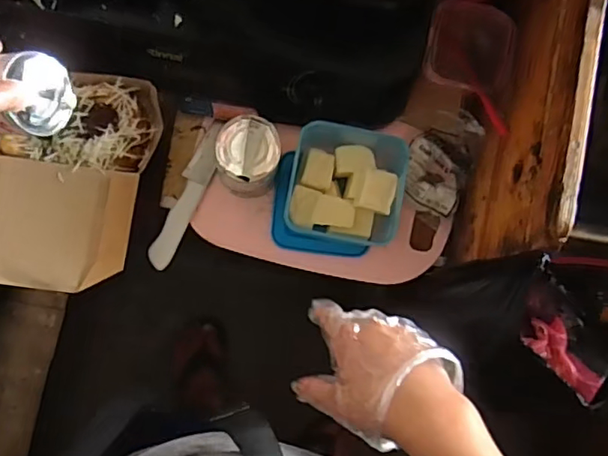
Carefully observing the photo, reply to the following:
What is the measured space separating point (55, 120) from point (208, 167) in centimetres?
20.5

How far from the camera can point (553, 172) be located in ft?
1.65

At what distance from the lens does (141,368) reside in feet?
4.63

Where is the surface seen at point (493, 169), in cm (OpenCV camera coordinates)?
(21.6, -6.6, 64.0)

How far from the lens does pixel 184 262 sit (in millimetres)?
1412

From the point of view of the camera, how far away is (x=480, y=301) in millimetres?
628

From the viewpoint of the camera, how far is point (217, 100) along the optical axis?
2.355ft

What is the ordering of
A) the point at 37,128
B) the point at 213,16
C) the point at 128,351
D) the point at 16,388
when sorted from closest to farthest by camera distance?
1. the point at 37,128
2. the point at 213,16
3. the point at 16,388
4. the point at 128,351

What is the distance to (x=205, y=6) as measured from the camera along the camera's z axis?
67.1cm

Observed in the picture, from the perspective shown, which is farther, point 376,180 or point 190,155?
point 190,155

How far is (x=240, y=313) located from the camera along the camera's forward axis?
144.0 cm

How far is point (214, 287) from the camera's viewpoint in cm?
143.1

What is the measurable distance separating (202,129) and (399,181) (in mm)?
260

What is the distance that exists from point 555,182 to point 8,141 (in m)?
0.58

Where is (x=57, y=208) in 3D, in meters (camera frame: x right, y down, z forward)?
(-0.277, -0.021, 0.630)

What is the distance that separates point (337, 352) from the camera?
1.467 ft

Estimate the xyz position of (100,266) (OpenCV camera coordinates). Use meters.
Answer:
(-0.220, 0.042, 0.605)

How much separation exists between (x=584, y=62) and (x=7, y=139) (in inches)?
24.06

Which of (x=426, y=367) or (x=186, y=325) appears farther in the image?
(x=186, y=325)

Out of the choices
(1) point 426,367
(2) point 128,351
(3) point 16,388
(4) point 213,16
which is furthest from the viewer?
(2) point 128,351

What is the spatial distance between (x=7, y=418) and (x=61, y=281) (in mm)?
684

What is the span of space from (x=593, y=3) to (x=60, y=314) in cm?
112.5

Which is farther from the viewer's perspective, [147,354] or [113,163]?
[147,354]
